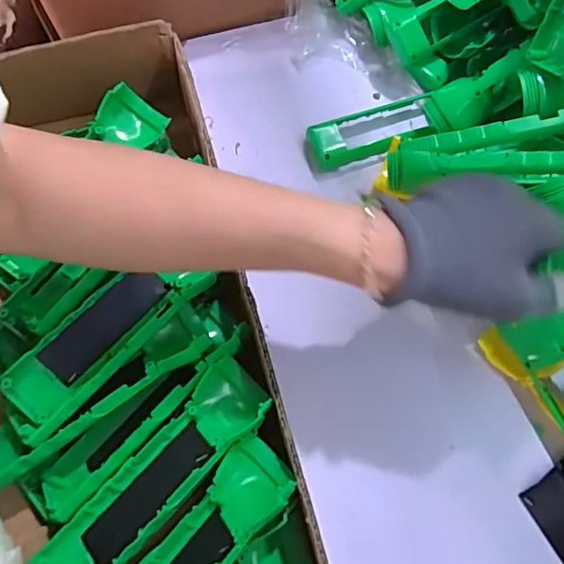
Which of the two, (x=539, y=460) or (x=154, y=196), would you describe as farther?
(x=539, y=460)

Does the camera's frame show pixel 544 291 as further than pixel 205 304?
No

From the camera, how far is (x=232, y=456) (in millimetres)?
366

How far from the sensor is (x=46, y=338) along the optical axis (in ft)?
1.184

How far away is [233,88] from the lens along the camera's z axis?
46.8 cm

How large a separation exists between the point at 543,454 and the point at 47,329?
1.118 ft

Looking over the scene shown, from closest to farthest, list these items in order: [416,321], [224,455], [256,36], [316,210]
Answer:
[316,210] → [224,455] → [416,321] → [256,36]

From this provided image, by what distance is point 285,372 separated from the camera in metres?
0.401

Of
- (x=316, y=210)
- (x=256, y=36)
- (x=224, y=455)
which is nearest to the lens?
(x=316, y=210)

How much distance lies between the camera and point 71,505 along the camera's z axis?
363 millimetres

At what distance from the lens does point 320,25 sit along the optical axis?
1.512 feet

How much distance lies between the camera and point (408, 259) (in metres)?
0.267

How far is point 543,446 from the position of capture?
37.4cm

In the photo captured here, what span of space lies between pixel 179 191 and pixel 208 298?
0.156 metres

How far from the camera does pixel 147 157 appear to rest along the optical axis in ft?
0.934

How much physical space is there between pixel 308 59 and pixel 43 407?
0.351m

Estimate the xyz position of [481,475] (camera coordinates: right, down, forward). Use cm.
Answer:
(13.5, 12.7, 37.5)

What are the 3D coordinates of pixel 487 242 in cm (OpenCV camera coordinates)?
(10.4, -2.1, 26.0)

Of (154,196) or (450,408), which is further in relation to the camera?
(450,408)

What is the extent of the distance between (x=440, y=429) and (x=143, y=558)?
0.677ft

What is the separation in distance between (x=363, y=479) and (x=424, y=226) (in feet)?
0.635

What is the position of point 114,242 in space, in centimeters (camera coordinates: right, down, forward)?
(-9.0, -2.3, 29.1)

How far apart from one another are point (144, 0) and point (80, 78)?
0.289 feet
